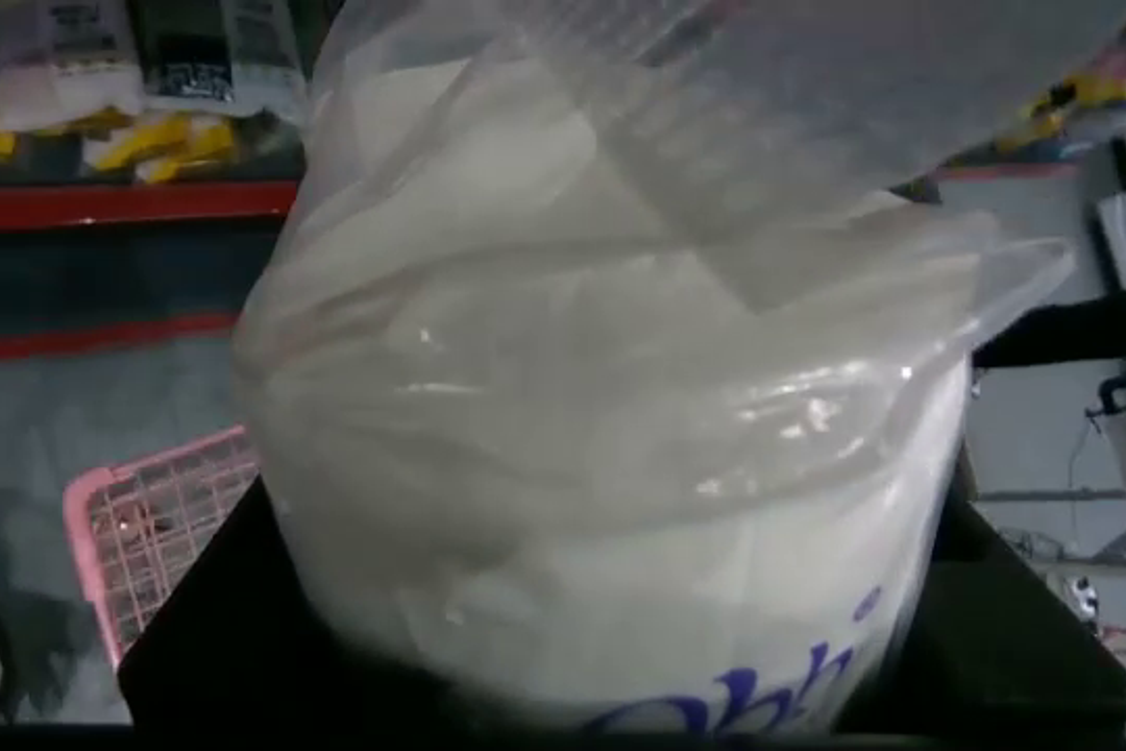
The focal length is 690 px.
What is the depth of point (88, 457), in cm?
105.1
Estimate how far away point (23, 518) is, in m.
1.000
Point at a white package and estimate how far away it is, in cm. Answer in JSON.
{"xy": [59, 40], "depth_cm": 60.5}
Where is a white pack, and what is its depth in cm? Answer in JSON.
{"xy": [217, 42], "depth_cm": 63.7}
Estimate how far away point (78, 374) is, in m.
1.050
